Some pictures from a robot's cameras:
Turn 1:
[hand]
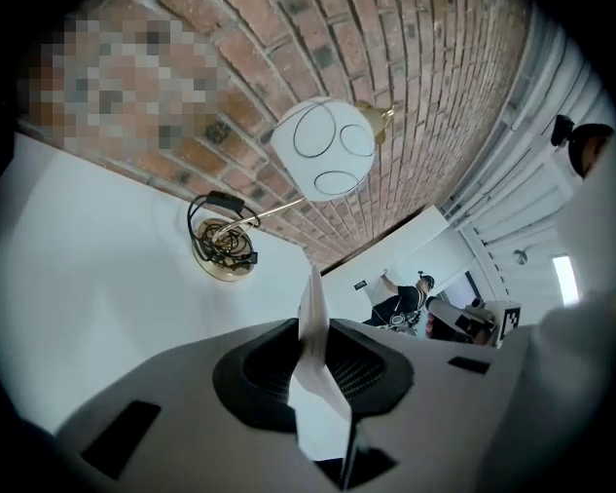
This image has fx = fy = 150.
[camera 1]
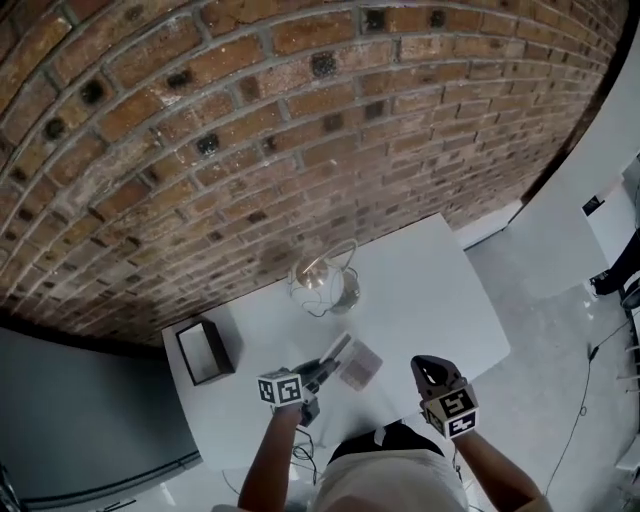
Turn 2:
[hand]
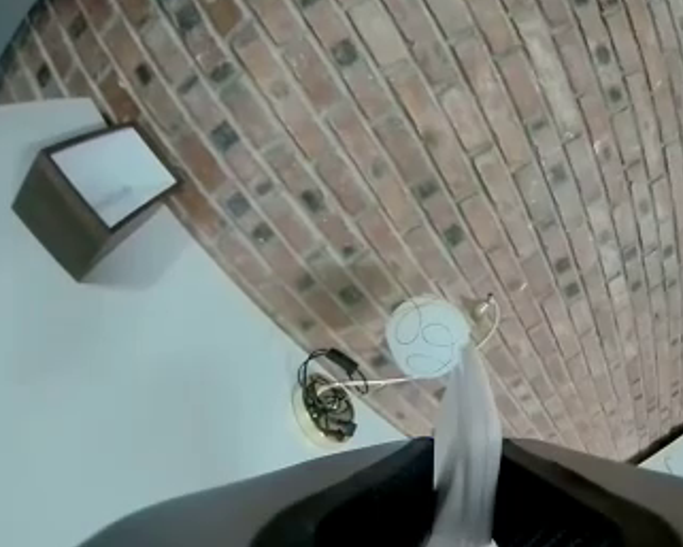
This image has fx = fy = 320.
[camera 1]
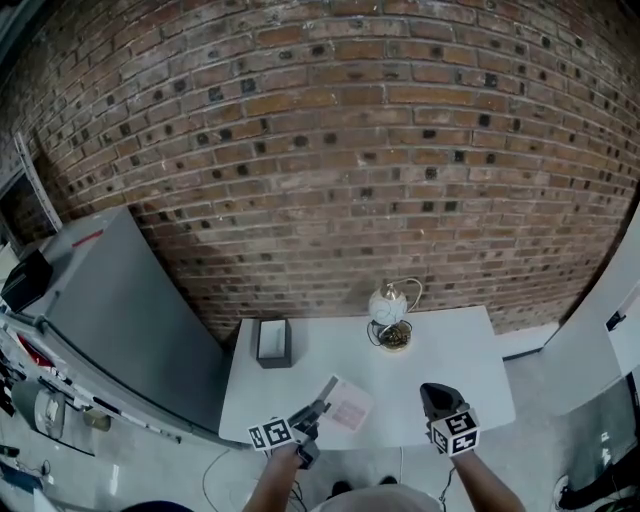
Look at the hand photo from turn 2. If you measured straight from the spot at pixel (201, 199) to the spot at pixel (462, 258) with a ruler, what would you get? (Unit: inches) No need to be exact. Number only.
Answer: 19
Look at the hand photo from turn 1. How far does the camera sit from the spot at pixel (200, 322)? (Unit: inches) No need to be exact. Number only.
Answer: 8
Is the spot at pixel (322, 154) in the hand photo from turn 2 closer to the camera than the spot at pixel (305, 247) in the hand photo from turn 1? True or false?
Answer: True.
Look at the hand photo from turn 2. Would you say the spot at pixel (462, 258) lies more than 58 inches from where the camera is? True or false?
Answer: False.
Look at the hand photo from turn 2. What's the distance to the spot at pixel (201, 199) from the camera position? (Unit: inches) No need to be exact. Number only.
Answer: 23
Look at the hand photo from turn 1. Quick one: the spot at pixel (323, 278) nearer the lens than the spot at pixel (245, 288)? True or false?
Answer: False.
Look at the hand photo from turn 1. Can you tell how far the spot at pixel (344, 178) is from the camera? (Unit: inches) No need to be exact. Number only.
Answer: 6
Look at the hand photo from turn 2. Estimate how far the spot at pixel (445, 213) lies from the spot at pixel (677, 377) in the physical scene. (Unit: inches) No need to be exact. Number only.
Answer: 45
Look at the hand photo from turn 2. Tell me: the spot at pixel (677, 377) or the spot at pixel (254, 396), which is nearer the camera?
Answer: spot at pixel (254, 396)
